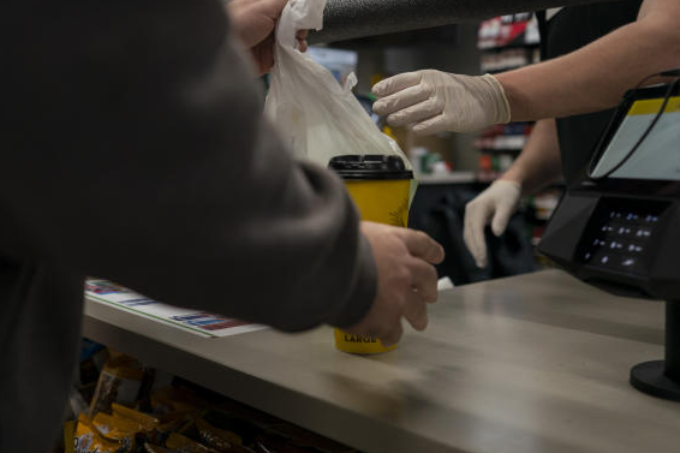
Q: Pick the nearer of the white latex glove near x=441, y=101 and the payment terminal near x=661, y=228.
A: the payment terminal
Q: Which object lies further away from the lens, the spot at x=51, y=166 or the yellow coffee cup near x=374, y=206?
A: the yellow coffee cup near x=374, y=206
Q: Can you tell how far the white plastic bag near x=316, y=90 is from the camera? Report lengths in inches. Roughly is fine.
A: about 34 inches
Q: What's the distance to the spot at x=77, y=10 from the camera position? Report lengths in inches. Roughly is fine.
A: about 16 inches
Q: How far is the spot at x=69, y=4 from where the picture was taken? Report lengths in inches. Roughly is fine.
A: about 16 inches
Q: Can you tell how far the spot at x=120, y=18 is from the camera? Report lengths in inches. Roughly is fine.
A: about 17 inches
